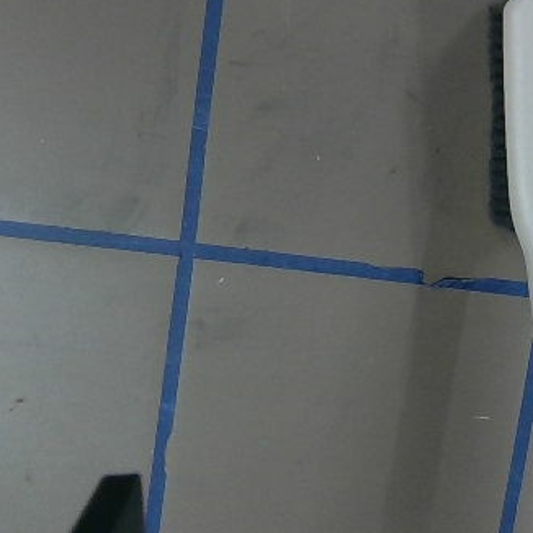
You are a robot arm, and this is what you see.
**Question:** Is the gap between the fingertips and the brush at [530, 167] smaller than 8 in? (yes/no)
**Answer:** no

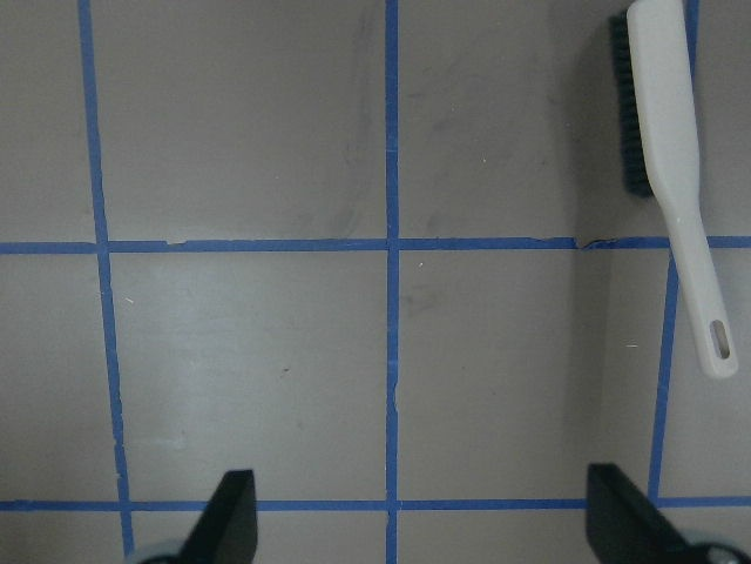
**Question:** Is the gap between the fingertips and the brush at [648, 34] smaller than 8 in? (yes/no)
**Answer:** no

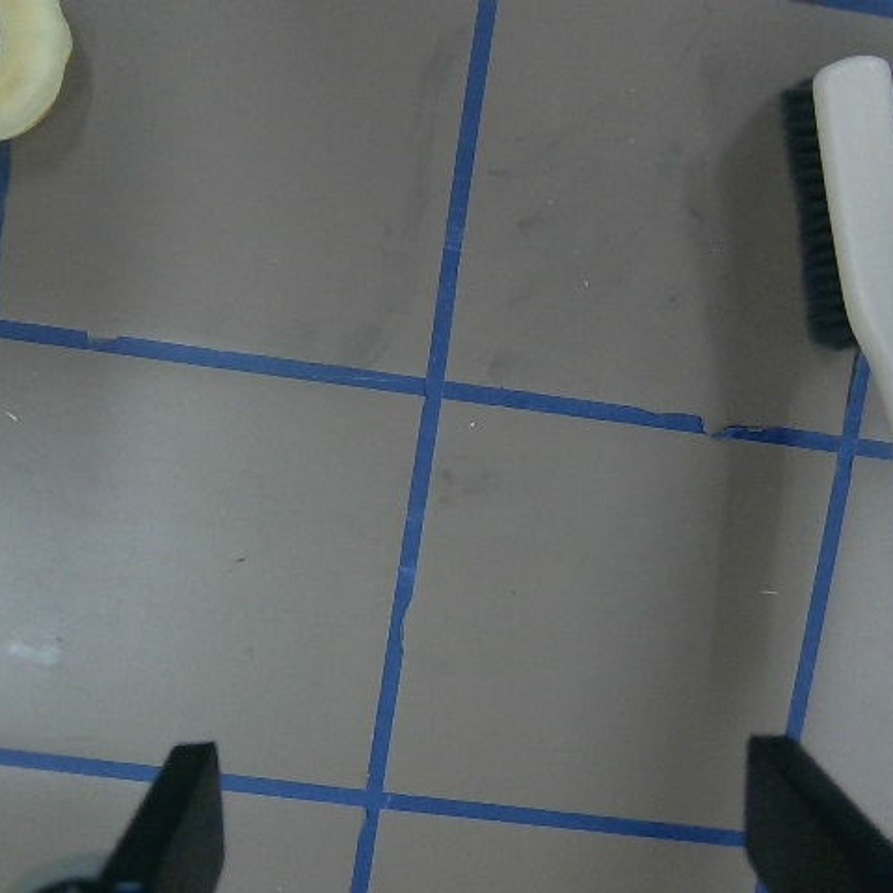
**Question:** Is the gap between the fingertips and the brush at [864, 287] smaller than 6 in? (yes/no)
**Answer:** no

